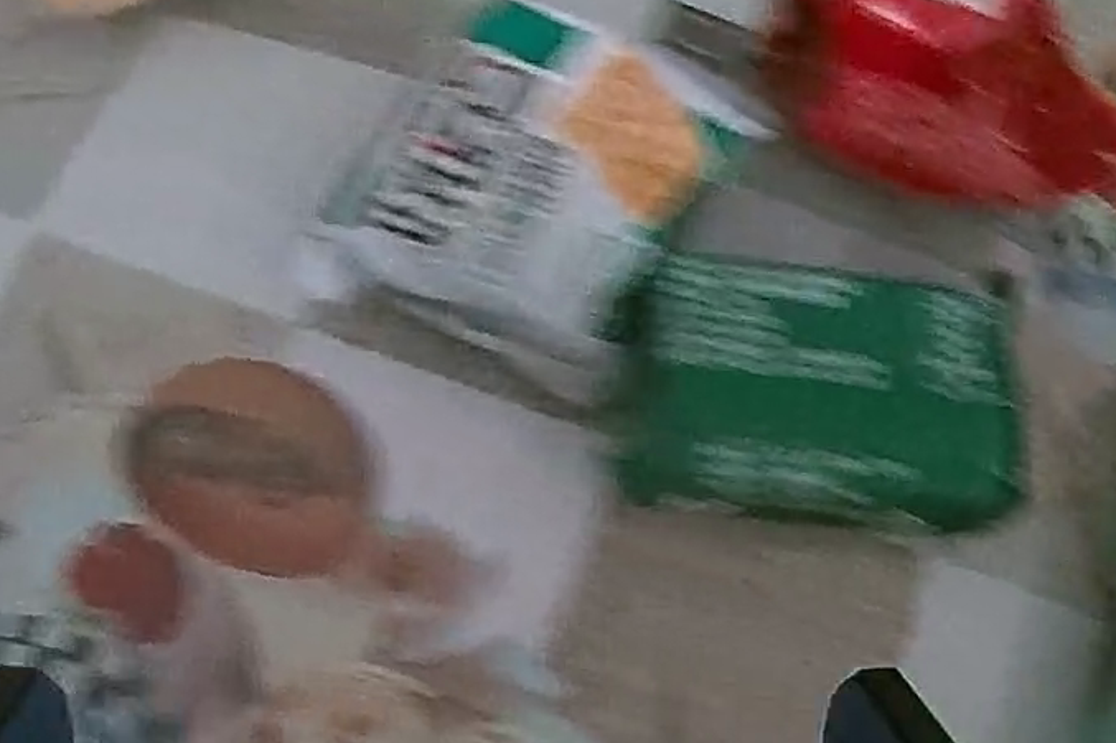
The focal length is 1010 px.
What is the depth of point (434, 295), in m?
0.18
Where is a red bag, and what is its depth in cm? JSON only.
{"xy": [942, 79], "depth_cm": 15.9}
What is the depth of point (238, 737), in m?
0.18
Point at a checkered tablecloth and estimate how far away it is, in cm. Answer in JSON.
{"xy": [183, 195], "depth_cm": 21.0}
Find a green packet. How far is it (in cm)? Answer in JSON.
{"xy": [826, 392], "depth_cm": 16.6}
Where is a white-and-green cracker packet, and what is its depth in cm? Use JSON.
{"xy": [529, 178], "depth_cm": 17.8}
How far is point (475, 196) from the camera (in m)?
0.18
